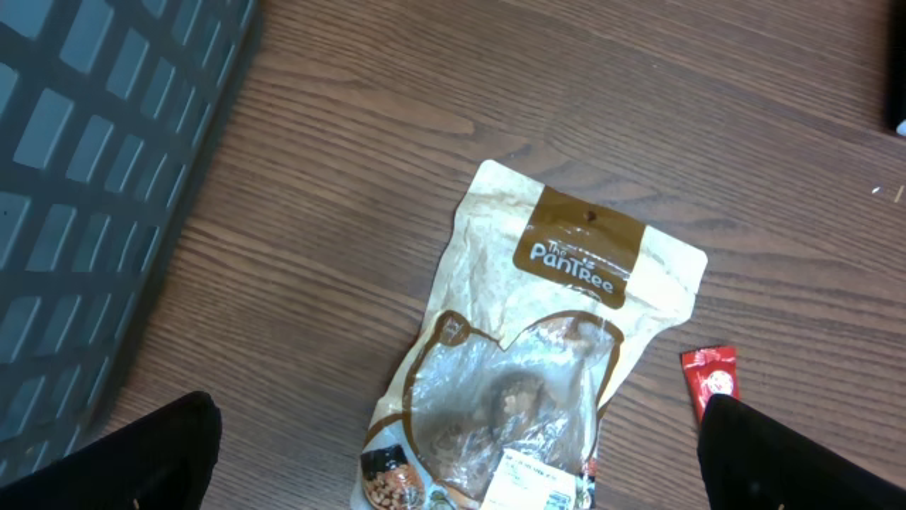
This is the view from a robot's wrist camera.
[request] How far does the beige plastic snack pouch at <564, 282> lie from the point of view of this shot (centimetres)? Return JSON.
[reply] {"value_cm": 26.8}
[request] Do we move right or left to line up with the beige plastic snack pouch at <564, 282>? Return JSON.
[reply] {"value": "right"}
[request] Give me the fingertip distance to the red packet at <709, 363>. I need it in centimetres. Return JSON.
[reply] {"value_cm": 26.0}
